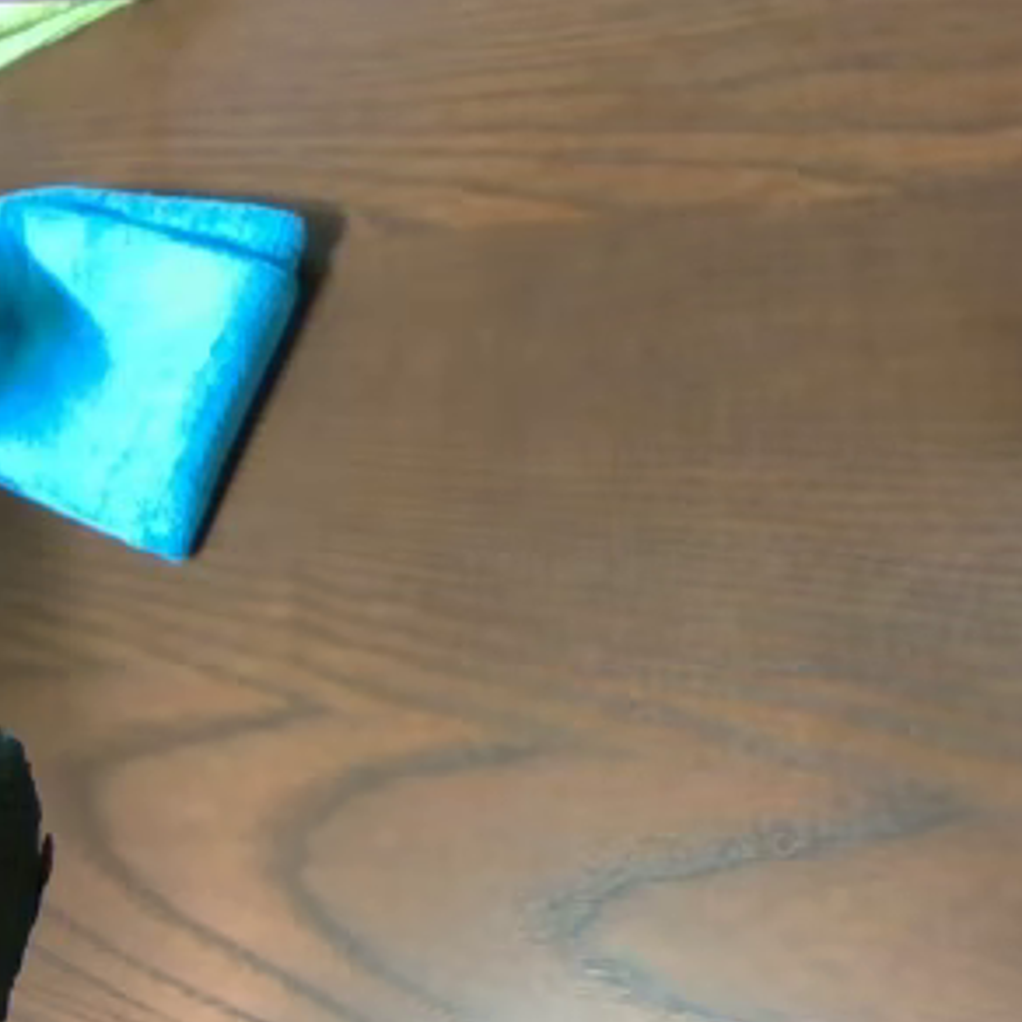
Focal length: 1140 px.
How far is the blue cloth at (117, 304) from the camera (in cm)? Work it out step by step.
Actual span ~ 12.8 cm
Edge pixels: (35, 500), (163, 197)
Span in the image = sqrt((163 - 35)**2 + (500 - 197)**2) = 329 px
Depth = focal length * actual span / span in the image = 1140 * 12.8 / 329 = 44.4 cm
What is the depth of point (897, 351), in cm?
33.0
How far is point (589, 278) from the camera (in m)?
0.391
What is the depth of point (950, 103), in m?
0.358
